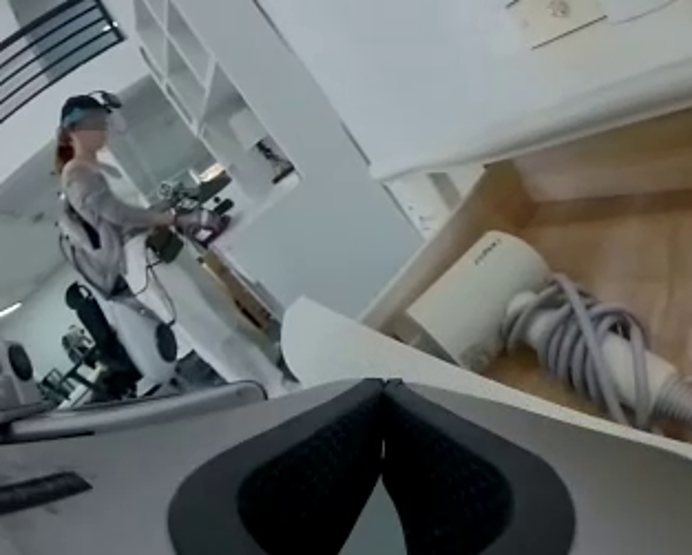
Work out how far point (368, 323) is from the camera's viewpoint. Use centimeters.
26.6 centimeters
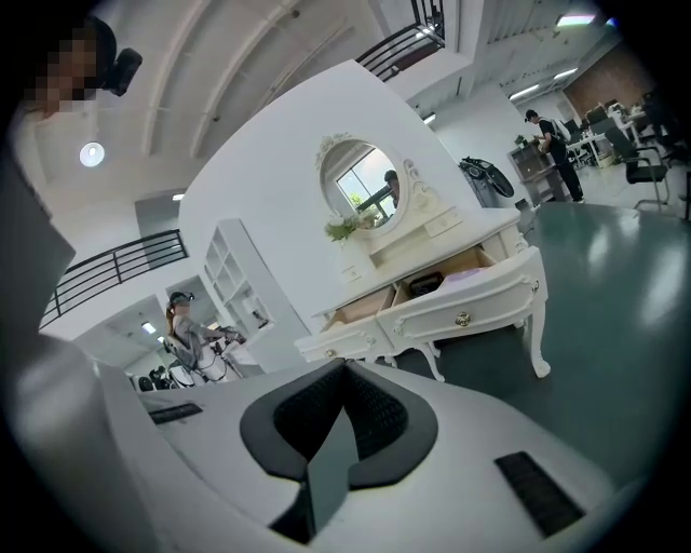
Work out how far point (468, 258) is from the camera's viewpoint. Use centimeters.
48.0 centimeters
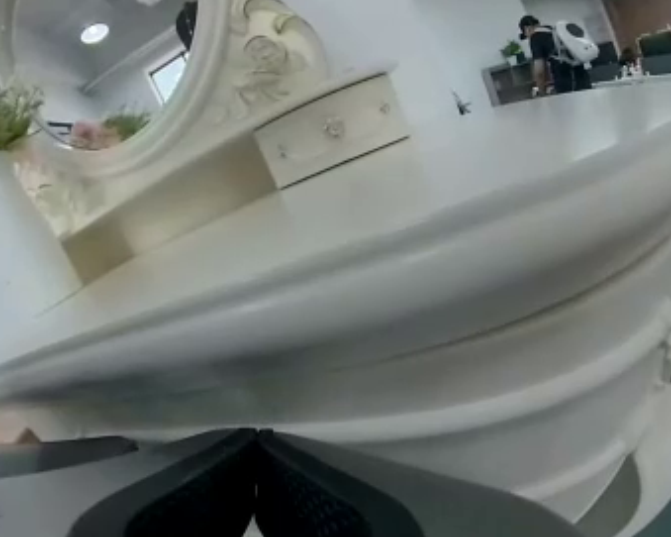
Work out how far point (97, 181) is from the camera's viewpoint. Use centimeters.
40.5 centimeters
